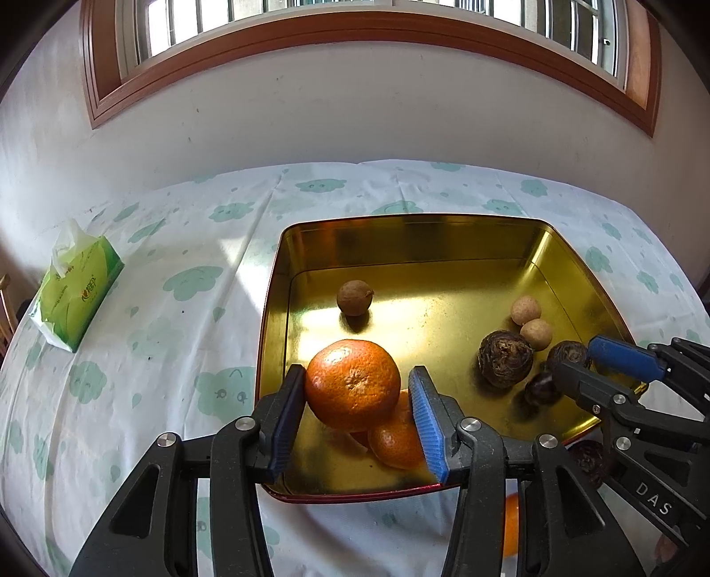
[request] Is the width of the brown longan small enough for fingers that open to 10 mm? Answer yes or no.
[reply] No
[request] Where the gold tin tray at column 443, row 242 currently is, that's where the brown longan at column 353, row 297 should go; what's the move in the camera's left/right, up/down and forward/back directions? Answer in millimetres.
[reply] 76 mm to the right; 48 mm up; 36 mm forward
